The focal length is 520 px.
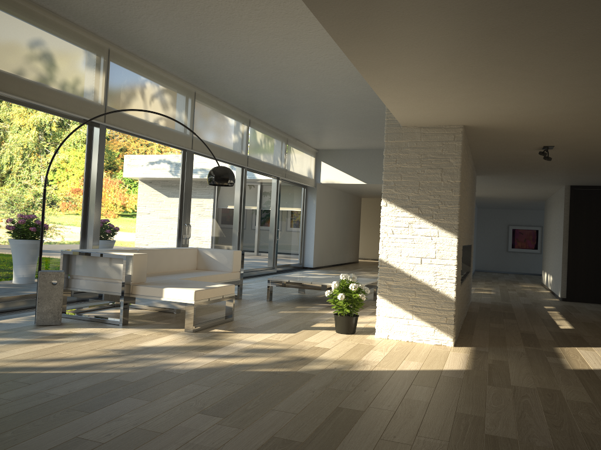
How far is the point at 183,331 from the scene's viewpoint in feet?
15.2

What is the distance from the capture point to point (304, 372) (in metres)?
3.48

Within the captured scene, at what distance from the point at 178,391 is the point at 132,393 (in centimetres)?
24

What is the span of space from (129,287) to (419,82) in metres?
3.14

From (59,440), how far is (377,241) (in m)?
18.2

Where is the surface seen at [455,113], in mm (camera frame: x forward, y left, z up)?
(4182, -1247, 845)

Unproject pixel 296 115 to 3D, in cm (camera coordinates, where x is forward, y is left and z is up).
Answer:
(942, 7, 187)

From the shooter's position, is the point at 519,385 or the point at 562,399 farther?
the point at 519,385

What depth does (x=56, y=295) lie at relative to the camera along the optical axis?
4.59 metres

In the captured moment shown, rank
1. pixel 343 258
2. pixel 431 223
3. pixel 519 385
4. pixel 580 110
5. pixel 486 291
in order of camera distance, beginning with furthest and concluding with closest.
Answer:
pixel 343 258
pixel 486 291
pixel 431 223
pixel 580 110
pixel 519 385

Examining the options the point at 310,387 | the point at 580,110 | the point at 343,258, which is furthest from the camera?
the point at 343,258

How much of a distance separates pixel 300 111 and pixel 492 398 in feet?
22.2

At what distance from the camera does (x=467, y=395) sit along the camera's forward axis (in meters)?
3.15

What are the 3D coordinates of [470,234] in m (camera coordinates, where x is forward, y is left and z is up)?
(6.96, -2.28, -0.22)

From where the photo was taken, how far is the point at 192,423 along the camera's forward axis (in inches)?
97.1

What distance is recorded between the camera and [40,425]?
2354 millimetres

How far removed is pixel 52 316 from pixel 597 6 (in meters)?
4.53

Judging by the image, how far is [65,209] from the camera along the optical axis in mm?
5785

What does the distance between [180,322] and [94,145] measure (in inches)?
96.8

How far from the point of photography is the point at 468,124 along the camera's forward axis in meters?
4.56

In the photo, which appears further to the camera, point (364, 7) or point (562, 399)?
point (562, 399)

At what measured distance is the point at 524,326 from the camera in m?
5.86

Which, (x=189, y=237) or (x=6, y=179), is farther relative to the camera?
(x=189, y=237)
